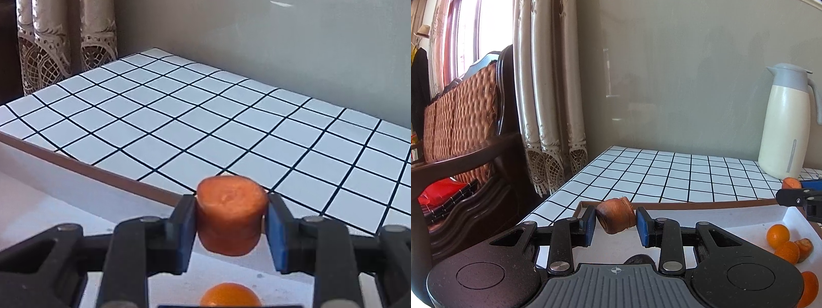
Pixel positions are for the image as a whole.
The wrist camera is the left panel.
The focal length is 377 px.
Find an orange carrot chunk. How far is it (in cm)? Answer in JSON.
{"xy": [233, 216], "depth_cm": 13.0}
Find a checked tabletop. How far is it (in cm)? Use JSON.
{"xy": [241, 125], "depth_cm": 40.6}
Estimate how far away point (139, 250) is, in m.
0.08
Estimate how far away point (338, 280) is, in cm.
6.7
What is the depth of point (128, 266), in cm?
7.1
